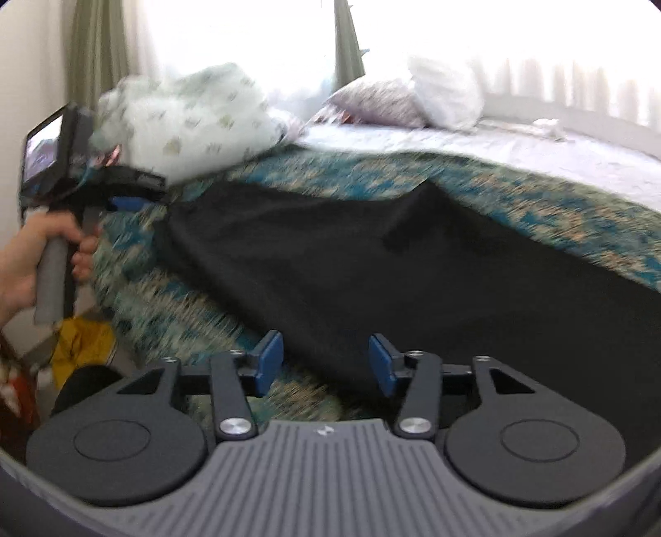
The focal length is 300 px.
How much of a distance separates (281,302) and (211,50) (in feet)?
4.591

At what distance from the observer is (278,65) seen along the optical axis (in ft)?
4.687

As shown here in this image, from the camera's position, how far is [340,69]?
5.228 ft

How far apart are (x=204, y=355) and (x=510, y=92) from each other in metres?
1.757

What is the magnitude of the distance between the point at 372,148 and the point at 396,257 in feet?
1.818

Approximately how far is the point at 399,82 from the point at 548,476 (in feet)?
4.345

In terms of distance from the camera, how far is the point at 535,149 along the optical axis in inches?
28.80

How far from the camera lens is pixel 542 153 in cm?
68.7

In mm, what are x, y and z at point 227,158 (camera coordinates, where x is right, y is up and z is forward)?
(-249, 256, 708)

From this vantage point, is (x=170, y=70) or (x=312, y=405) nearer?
(x=312, y=405)

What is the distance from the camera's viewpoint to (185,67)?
1023mm

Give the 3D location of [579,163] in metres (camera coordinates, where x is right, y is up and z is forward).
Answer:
(0.691, 0.269, 0.605)

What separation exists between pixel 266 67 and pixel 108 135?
1.073m

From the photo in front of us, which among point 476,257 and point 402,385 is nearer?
point 402,385

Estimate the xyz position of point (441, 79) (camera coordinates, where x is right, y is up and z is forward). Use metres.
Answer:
(0.418, 0.666, 0.935)

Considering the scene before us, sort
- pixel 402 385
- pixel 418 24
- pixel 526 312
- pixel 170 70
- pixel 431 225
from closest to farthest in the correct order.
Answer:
pixel 402 385
pixel 526 312
pixel 431 225
pixel 170 70
pixel 418 24

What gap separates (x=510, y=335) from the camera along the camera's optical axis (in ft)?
0.626

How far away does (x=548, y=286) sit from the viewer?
0.224 meters

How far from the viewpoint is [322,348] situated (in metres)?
0.197

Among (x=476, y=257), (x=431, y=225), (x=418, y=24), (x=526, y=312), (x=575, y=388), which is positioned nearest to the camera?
(x=575, y=388)

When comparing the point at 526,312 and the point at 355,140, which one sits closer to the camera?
the point at 526,312

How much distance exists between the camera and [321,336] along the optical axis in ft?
0.696

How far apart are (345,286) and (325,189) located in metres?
0.273
